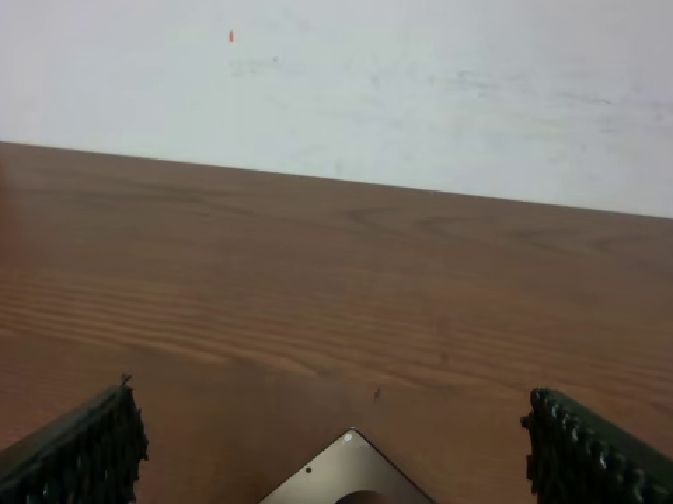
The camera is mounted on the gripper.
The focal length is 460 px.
The z-distance from the camera to the surface at 445,373 is 12.9 inches.
Relative to the camera, the surface at 136,328 sits at a depth of 13.5 inches.
In this image, the depth of the surface at 330,395 is roughly 12.0 inches.
From the viewpoint of this photo, the surface at 433,27 is 19.9 inches away.
The vector from the surface at 136,328 to the surface at 477,49 has a length of 17.9 inches.
